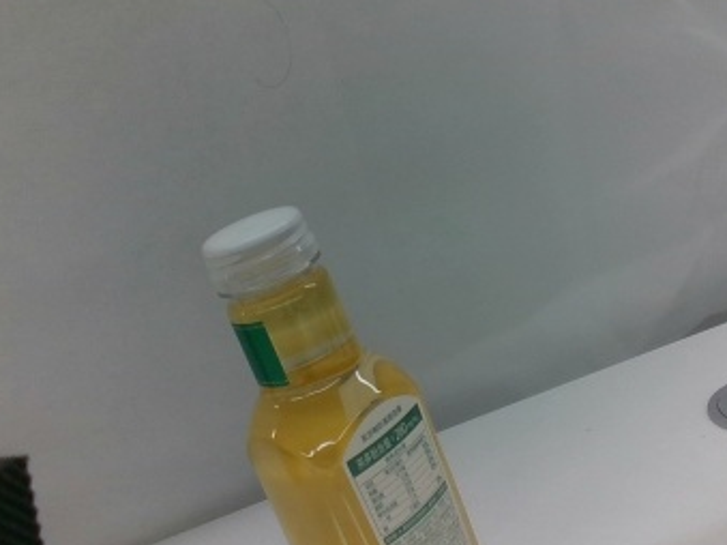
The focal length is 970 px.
Question: Looking at this frame, should the TCP go left to align with the yellow bottle near (359,485)? Reply YES or NO.
Answer: YES.

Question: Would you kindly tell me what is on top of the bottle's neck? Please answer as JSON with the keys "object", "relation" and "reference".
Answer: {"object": "cap", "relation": "on", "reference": "bottle's neck"}

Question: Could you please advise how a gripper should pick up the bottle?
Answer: Please grip it gently but firmly around its body, keeping it upright and avoiding a hard squeeze.

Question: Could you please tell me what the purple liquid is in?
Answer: The liquid is actually yellow rather than purple, and it is in a clear bottle.

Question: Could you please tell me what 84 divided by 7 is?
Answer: 84 divided by 7 is 12.

